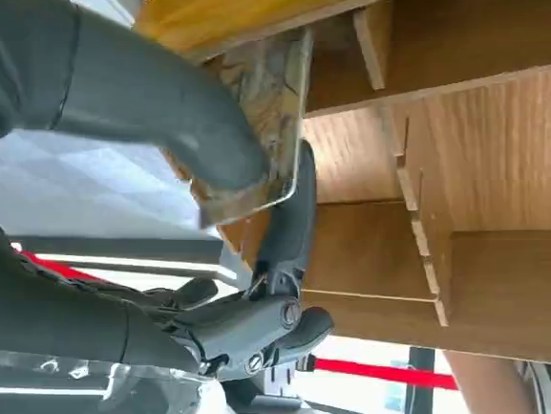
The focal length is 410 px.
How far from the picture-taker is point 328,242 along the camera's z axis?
0.230m

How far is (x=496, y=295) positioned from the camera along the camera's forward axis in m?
0.200

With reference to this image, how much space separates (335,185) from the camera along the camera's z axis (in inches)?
9.00

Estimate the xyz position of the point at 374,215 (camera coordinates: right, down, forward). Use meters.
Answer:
(0.053, 0.005, 0.225)

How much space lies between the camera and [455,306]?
20.5 centimetres

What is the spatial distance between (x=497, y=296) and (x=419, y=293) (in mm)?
39

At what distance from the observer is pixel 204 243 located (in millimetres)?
3736

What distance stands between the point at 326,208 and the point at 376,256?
43 millimetres

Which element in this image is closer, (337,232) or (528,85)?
(528,85)

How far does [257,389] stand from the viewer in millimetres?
1195

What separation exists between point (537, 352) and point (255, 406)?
1085 mm

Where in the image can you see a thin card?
(267, 103)

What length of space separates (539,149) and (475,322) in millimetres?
83

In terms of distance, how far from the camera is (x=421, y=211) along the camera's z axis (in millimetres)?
162

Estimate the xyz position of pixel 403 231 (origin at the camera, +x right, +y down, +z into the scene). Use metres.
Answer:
(0.065, 0.013, 0.213)

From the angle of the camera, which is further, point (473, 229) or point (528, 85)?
point (473, 229)

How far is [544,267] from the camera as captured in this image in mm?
197
